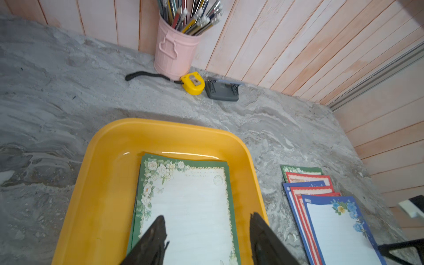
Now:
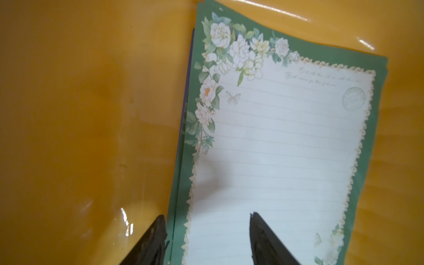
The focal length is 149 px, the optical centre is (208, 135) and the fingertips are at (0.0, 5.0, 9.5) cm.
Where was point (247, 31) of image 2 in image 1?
[164, 161]
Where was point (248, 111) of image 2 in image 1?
[168, 195]
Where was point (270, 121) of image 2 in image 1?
[180, 197]
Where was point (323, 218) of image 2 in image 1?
[222, 249]
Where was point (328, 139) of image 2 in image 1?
[211, 201]
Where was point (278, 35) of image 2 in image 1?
[178, 160]
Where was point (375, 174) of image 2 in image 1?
[238, 214]
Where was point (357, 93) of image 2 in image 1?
[219, 177]
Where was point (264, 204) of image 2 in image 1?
[183, 246]
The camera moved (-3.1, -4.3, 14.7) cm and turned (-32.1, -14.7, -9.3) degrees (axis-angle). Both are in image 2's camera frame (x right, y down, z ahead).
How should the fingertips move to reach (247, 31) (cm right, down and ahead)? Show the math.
In image 1: (164, 161)
Lens distortion: small
Without the rotation = (164, 161) rotated by (32.1, 14.7, 9.3) degrees = (206, 70)
Shift in x = 206 - 247 = -41 px
Pixels from centre = 206 - 208 = -2 px
Depth = (focal length · move right - pixels from centre · move ahead) / shift = (149 · (-3.1) - (-2) · 14.7) / (-41) = (-461.9 - (-29.4)) / (-41) = -432.5 / (-41) = 10.5 cm
Right of the camera ≈ 2.8 cm
Down from the camera ≈ -6.9 cm
Offset = (right, down, depth) - fingertips = (2.8, -6.9, 10.5) - (0.0, 5.0, 9.5) = (2.8, -11.9, 1.0) cm
Is that point where the fingertips would close? no
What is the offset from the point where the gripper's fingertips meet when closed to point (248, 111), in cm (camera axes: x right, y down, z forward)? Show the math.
In image 1: (168, 195)
Lens distortion: small
Without the rotation = (168, 195) rotated by (32.1, 14.7, 9.3) degrees = (207, 104)
Shift in x = 207 - 248 = -41 px
Pixels from centre = 207 - 208 = -1 px
Depth = (focal length · move right - pixels from centre · move ahead) / shift = (149 · (-3.1) - (-1) · 14.7) / (-41) = (-461.9 - (-14.7)) / (-41) = -447.2 / (-41) = 10.9 cm
Right of the camera ≈ 2.9 cm
Down from the camera ≈ -1.6 cm
Offset = (right, down, depth) - fingertips = (2.9, -1.6, 10.9) - (0.0, 5.0, 9.5) = (2.9, -6.6, 1.4) cm
Is that point where the fingertips would close? no
